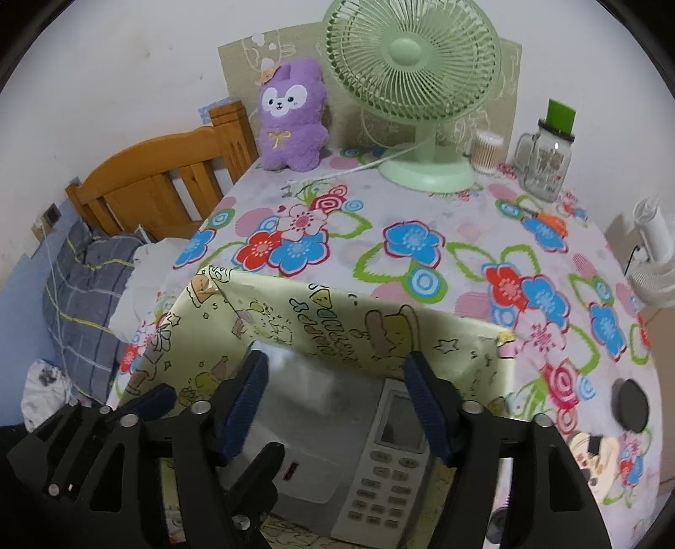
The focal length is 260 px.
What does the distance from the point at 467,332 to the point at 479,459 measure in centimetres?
8.0

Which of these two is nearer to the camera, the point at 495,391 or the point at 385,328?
the point at 495,391

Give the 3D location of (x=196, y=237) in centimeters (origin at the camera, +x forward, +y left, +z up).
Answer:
(35.3, 21.2, 7.9)

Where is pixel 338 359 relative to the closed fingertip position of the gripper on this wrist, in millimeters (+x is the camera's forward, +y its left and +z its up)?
(51, -1, -13)

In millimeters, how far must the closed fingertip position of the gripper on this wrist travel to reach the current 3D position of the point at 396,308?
40

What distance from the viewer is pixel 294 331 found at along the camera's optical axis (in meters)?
0.171

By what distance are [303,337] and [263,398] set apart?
70mm

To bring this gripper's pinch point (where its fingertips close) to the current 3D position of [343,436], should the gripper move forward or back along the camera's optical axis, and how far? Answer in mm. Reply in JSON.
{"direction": "forward", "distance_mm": 40}

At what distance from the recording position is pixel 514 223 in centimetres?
30.4

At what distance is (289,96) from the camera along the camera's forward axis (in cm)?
35.3

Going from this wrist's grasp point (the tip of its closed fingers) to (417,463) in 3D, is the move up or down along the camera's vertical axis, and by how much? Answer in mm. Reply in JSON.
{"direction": "down", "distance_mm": 75}

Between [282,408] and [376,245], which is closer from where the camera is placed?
[282,408]

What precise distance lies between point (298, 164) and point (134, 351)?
1.298 feet

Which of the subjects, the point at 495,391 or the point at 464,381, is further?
the point at 464,381

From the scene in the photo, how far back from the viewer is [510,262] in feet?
0.856

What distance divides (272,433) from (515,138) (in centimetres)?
63.7

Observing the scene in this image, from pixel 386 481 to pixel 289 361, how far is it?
0.402 ft

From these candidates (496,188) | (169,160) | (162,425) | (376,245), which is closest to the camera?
(162,425)

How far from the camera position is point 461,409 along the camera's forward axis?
0.069 meters

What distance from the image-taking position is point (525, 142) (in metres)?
0.324

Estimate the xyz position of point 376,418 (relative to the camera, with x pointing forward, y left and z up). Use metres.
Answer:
(0.157, -0.028, -0.086)

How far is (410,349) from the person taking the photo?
0.142m

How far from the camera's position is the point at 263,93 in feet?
1.205

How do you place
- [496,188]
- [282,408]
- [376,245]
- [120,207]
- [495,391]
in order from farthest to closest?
[120,207]
[496,188]
[376,245]
[282,408]
[495,391]

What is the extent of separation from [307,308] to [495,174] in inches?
18.42

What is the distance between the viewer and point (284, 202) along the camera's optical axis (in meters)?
0.377

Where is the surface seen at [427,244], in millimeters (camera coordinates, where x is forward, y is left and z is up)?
(290, -108, 53)
